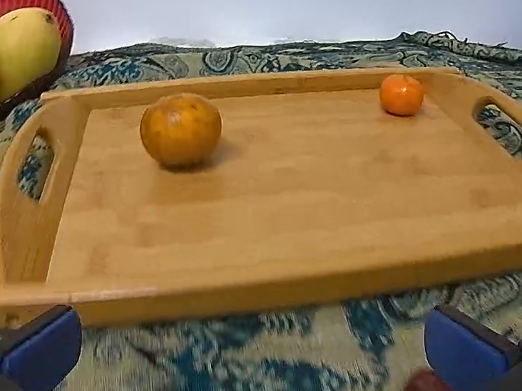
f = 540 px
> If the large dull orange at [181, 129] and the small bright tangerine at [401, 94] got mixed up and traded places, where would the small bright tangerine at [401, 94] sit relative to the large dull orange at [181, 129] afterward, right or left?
Left.
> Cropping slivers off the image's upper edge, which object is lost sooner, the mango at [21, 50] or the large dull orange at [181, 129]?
The mango.
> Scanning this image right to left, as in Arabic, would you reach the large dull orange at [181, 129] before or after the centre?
After.
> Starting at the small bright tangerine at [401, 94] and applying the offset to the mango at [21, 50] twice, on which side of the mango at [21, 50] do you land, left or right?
Left.
